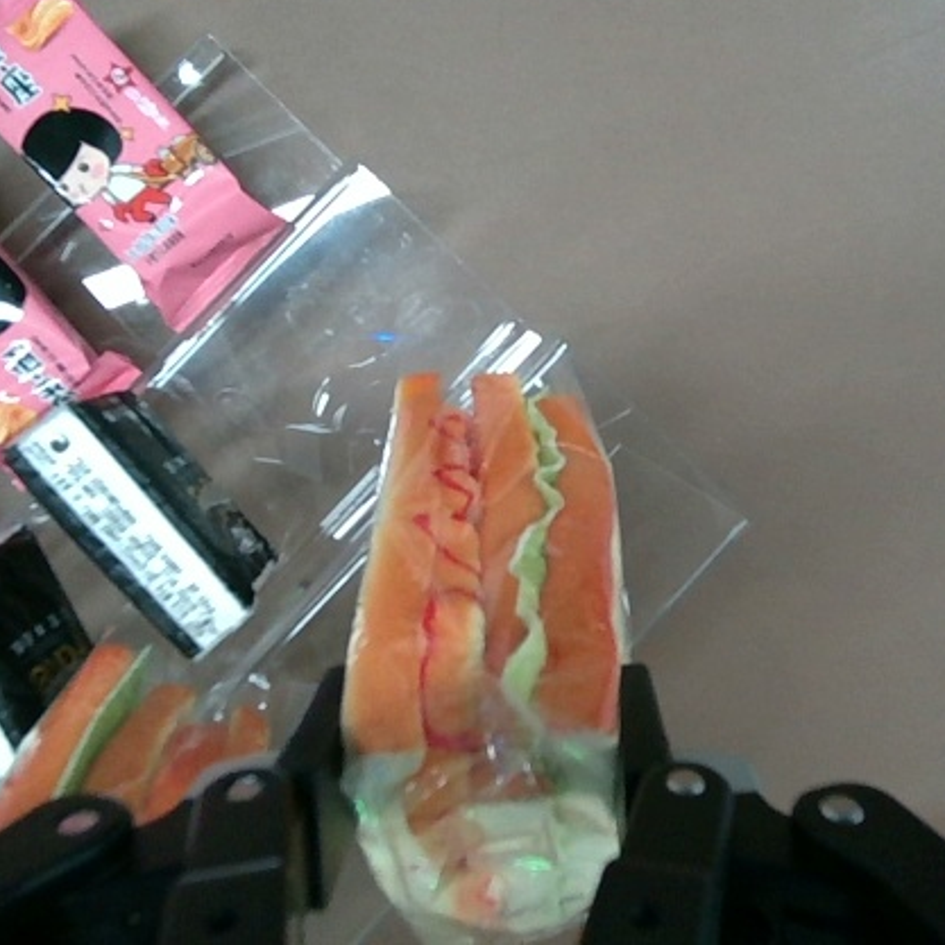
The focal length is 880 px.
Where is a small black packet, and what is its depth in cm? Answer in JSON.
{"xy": [103, 467], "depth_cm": 22.5}
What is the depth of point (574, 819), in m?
0.13
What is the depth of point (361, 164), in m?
0.37
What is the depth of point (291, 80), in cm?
36.0
